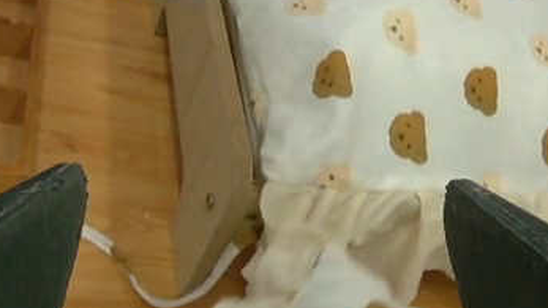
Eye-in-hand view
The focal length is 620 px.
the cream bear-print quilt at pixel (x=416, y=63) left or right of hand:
right
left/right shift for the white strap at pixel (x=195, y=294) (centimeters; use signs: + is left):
5.2
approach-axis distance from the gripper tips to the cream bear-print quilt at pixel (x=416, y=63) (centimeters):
25.3
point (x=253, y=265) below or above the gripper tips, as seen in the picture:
below
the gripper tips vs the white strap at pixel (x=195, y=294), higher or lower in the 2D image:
higher
